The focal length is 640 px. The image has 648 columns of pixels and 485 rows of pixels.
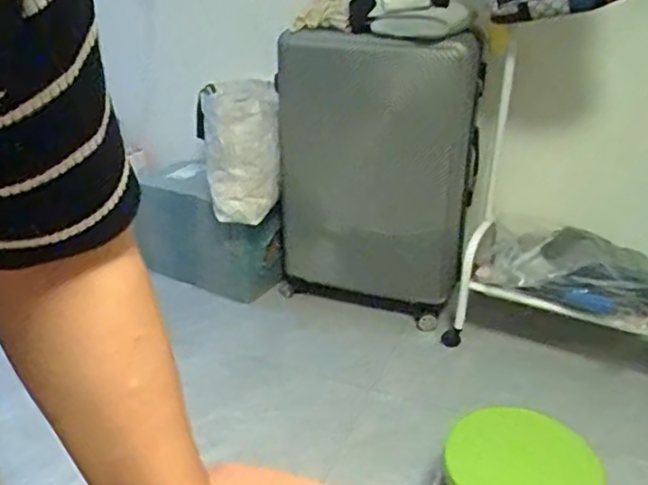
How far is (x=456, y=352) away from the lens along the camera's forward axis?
1.686m

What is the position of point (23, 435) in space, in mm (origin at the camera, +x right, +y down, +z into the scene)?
(-604, 389, 1283)

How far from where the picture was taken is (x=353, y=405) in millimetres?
1493

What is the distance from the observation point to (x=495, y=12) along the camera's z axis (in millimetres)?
1461

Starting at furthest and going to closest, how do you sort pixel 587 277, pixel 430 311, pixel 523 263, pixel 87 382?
pixel 430 311 > pixel 523 263 > pixel 587 277 > pixel 87 382

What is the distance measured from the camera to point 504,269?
1595mm

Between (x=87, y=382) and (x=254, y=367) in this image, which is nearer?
(x=87, y=382)

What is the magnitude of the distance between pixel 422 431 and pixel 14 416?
0.846 m

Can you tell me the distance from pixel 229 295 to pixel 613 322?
103.4 cm

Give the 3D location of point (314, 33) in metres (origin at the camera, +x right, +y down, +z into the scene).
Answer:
(-0.024, -0.536, 1.638)

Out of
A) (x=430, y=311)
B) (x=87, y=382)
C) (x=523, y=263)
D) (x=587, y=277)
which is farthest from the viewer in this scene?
(x=430, y=311)

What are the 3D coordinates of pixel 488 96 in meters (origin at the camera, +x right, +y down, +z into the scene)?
(0.417, -0.369, 1.617)

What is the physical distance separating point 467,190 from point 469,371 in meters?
0.502

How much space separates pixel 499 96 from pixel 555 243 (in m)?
0.392

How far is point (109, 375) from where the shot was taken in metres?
0.366

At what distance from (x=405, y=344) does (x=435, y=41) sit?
2.601 feet

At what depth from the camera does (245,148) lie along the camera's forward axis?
1.599m

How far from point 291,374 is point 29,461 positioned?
615mm

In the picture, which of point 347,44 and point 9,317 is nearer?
point 9,317

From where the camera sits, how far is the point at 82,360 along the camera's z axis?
14.47 inches

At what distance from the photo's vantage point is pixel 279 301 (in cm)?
185.1

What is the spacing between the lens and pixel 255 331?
1751mm
